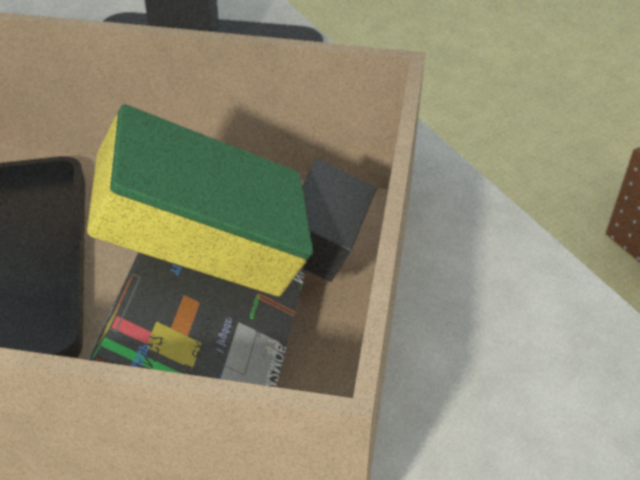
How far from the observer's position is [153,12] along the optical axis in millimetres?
697

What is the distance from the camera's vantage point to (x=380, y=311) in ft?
1.31

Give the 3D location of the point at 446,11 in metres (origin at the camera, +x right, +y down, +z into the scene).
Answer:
(0.417, -0.753, 2.761)

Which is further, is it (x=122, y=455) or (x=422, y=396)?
(x=422, y=396)

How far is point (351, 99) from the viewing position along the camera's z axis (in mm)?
596

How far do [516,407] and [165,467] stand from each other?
0.707 ft

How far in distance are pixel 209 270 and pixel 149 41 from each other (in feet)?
0.74

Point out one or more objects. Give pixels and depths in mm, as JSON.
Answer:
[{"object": "block", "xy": [333, 216], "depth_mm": 503}]

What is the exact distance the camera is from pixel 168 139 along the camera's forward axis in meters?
0.45

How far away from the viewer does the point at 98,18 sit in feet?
2.75

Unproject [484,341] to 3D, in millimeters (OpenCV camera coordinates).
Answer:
(106, 66, 542)

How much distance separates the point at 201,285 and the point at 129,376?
11.9 centimetres

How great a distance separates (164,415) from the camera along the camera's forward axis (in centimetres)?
38.2

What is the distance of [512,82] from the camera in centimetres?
245.8

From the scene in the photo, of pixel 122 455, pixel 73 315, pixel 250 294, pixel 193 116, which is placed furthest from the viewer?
pixel 193 116

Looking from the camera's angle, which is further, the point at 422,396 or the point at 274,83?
the point at 274,83

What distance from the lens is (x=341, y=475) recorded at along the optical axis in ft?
1.28

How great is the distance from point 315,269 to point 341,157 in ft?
0.45
